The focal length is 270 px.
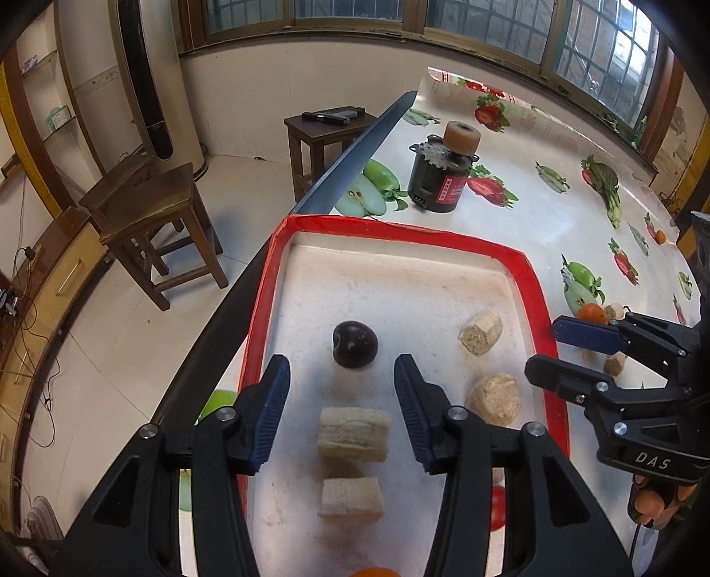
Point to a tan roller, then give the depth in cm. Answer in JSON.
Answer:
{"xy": [461, 138], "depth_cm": 19.7}

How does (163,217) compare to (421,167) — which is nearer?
(421,167)

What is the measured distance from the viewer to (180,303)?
41.02 inches

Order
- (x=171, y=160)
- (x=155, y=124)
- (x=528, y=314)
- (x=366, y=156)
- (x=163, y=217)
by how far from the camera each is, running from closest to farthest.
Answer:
(x=528, y=314)
(x=366, y=156)
(x=163, y=217)
(x=155, y=124)
(x=171, y=160)

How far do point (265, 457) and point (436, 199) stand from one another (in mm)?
256

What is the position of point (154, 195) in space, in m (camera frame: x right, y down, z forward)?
(-0.630, -0.321, 0.724)

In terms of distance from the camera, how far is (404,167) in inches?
11.34

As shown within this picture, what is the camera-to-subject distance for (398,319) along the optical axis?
0.183m

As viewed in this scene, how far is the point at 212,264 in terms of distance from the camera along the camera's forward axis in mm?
959

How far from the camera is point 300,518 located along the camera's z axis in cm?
11.3

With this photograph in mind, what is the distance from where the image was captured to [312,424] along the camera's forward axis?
144 mm

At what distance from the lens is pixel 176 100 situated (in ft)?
3.594

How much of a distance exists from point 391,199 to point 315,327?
0.162 meters

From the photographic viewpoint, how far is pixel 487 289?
0.205 metres

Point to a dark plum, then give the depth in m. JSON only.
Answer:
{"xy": [355, 344], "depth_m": 0.148}

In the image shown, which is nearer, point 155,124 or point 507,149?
point 507,149

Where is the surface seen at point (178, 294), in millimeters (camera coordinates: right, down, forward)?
(-727, 17, 1063)

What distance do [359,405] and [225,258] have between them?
3.888ft

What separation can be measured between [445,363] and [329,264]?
0.358 feet
